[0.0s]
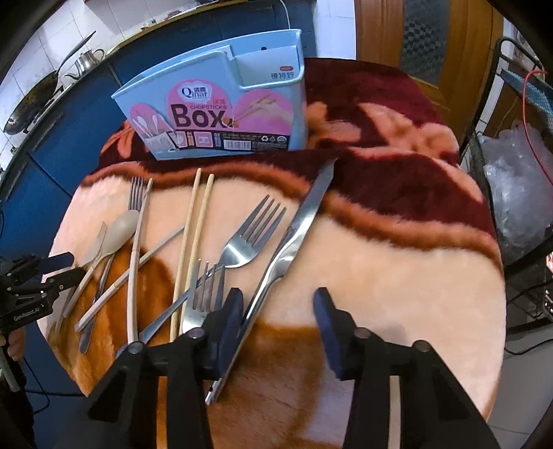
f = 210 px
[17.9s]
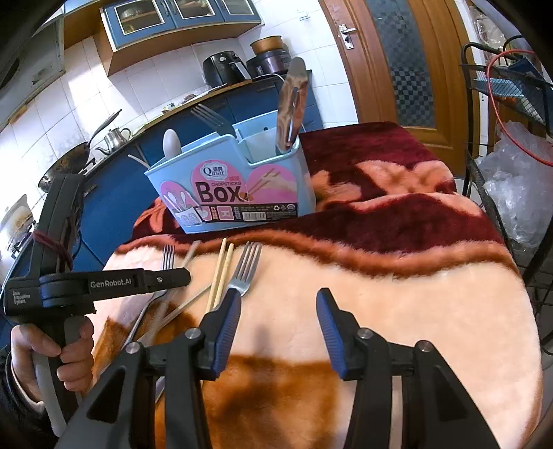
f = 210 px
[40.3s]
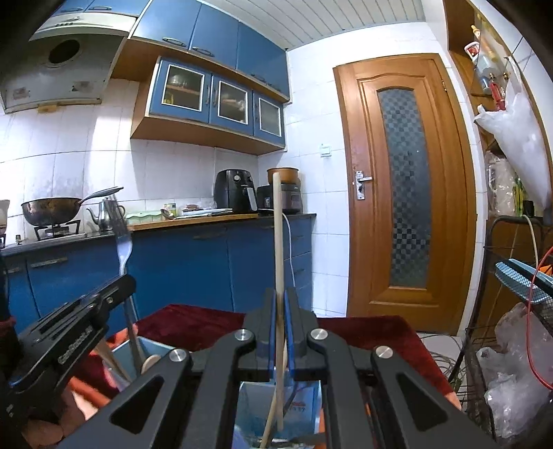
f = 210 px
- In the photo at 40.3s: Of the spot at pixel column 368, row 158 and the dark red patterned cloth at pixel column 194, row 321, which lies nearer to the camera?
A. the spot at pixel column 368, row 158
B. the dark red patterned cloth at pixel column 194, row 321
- B
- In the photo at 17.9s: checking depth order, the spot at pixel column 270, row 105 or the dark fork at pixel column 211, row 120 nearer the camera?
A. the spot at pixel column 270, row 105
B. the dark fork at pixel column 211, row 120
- B
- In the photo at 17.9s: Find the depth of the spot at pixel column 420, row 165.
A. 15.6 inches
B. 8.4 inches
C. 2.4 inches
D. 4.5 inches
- B
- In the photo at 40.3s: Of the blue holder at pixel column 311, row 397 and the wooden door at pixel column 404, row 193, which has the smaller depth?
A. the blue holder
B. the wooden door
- A
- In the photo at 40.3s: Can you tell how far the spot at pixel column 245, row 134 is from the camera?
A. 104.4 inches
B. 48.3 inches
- B
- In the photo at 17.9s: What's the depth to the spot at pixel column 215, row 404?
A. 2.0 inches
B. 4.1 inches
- B
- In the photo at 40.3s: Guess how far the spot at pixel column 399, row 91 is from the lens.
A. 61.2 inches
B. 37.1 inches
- B
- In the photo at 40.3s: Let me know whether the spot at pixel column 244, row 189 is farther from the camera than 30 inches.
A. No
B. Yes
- B
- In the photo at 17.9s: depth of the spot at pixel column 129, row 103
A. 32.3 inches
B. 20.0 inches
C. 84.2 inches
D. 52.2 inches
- A
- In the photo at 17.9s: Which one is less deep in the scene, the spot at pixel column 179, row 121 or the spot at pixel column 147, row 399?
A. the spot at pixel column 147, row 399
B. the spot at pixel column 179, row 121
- A
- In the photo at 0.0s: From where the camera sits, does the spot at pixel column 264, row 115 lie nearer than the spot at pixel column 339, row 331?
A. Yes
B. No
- B
